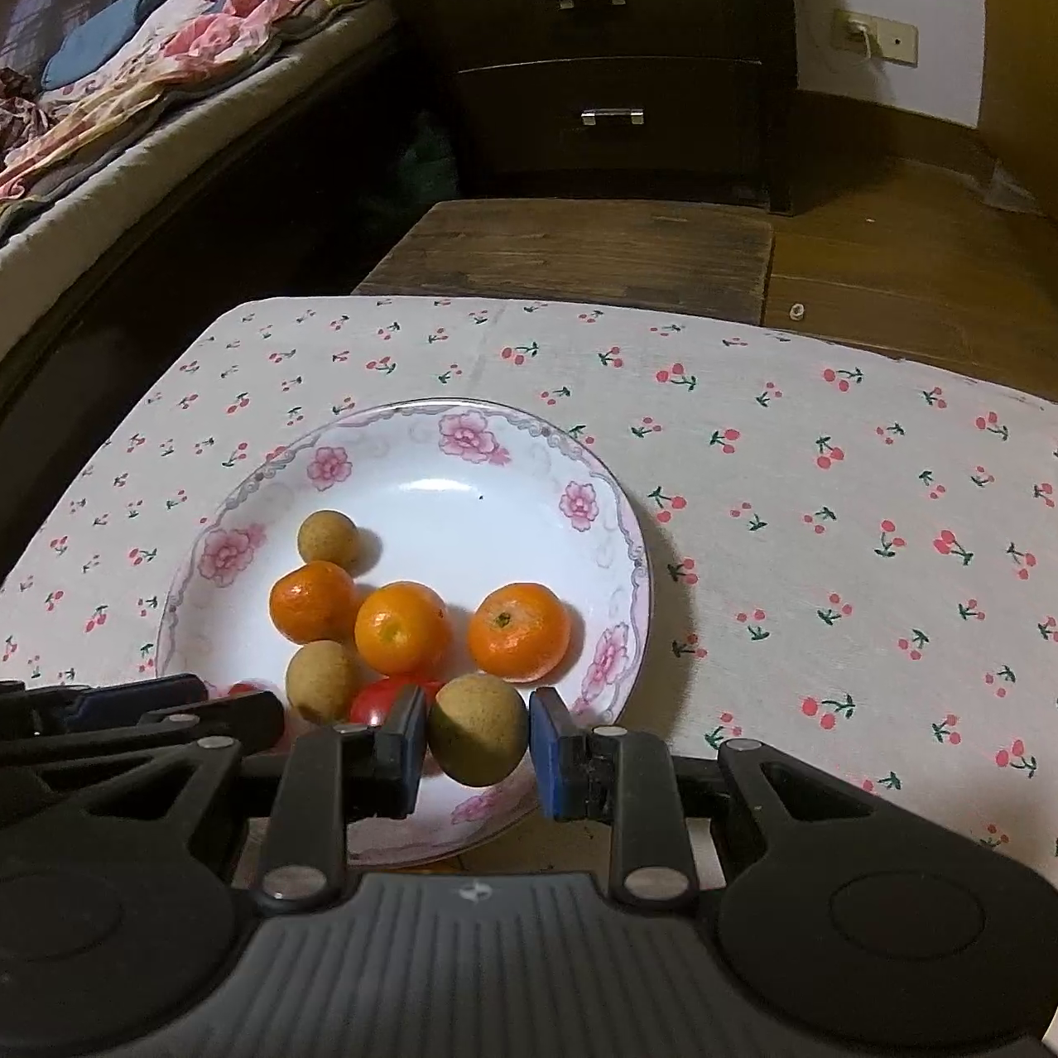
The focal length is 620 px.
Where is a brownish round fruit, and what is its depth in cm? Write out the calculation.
Pixel: (478, 729)
Opposite edges: (477, 672), (477, 787)
Size in the image = 787 - 672 = 115 px
True size ≈ 2.6 cm
Depth = focal length · true size / size in the image = 620 · 2.6 / 115 = 14.0 cm
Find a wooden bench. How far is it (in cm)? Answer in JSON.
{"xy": [593, 247], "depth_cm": 37.3}
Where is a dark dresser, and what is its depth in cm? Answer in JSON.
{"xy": [618, 90], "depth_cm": 69.0}
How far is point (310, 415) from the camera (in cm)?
32.8
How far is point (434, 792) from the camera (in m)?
0.189
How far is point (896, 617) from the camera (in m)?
0.187
